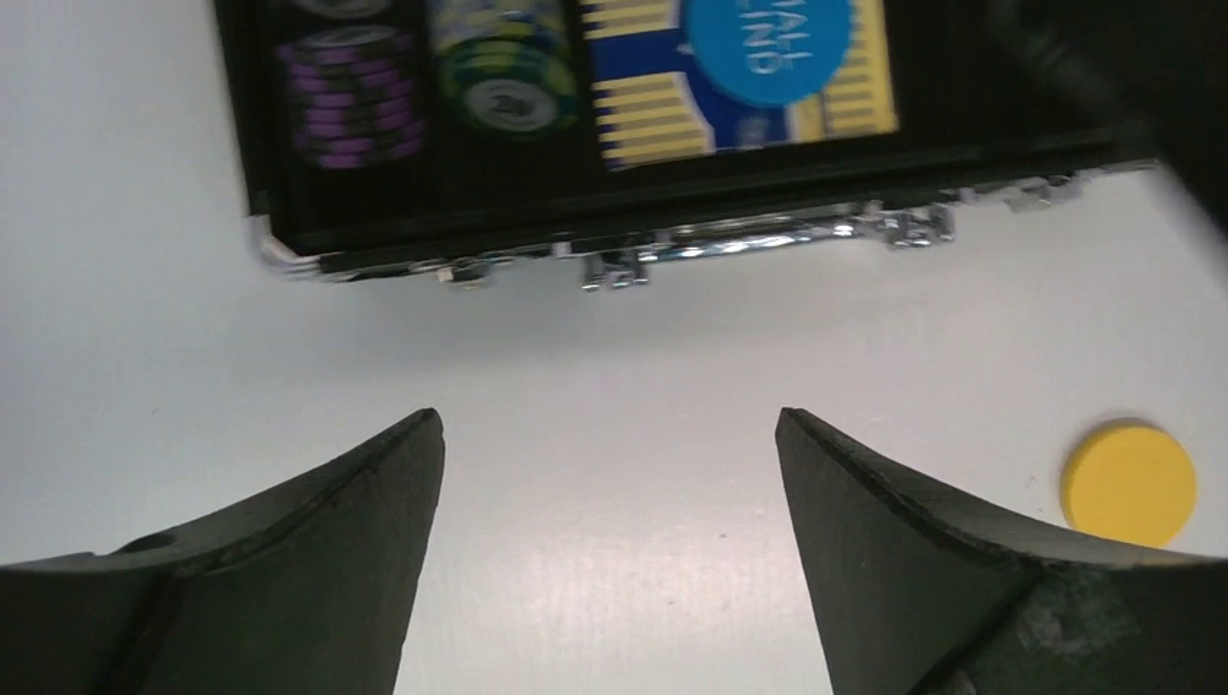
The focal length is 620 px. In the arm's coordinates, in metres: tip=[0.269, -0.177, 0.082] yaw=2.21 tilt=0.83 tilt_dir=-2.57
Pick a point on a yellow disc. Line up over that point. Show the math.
Yellow disc: at (1127, 478)
Where the gripper would land: (597, 389)
Offset right in the image ≈ 0.202 m
Offset up in the image ≈ -0.035 m
Image right, in the arm's axes = (cos(yaw), sin(yaw)) = (cos(2.21), sin(2.21)) = (-0.597, 0.803)
Image up, in the arm's axes = (-sin(yaw), cos(yaw)) = (-0.803, -0.597)
Move = offset right · image right + offset up · image up = 0.202 · (-0.597, 0.803) + (-0.035) · (-0.803, -0.597) = (-0.092, 0.183) m
Target = tip + move = (0.269, -0.177) + (-0.092, 0.183) = (0.177, 0.006) m
Distance to move = √((-0.092)² + 0.183²) = 0.205 m
Already lined up (within 0.02 m)? 0.205 ≥ 0.02, so no
